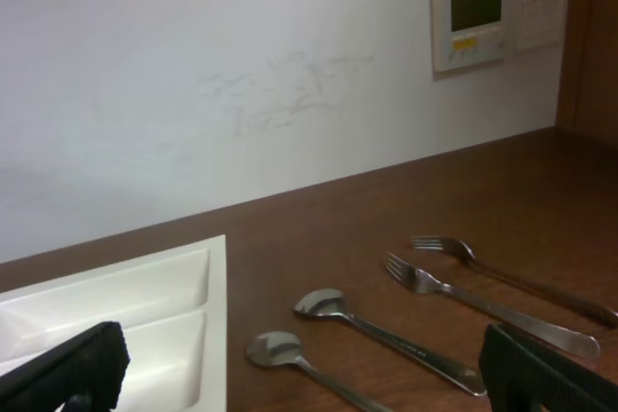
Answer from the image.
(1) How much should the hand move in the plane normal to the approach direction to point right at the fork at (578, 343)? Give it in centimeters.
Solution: right 20.9 cm and down 13.8 cm
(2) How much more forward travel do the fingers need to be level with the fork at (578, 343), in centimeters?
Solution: about 13.7 cm
